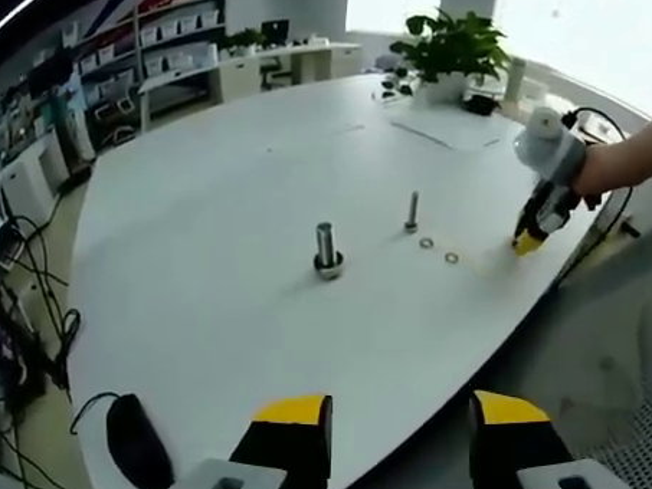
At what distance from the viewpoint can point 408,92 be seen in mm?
850

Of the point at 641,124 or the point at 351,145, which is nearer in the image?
the point at 351,145

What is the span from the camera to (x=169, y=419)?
24.4cm

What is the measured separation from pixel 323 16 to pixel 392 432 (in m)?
5.14

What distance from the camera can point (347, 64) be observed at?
9.900 feet

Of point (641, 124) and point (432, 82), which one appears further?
point (641, 124)

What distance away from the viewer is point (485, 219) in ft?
1.42

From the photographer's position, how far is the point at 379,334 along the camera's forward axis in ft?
0.99

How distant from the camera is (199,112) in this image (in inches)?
40.38

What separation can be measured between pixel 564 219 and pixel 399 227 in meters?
0.23

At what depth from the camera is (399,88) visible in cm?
85.5

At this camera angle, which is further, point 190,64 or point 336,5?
point 336,5

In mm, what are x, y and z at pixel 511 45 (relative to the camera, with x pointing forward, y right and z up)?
(2060, 1621, 1982)

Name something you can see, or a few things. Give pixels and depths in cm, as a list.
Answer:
- potted plant (452, 53): 80.6 cm
- threaded stud (412, 212): 40.3 cm

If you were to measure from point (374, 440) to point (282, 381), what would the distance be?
0.10 m

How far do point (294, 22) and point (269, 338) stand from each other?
5.50 meters

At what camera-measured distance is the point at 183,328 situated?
0.33 m

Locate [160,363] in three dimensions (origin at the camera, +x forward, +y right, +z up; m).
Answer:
(0.292, -0.196, -0.126)
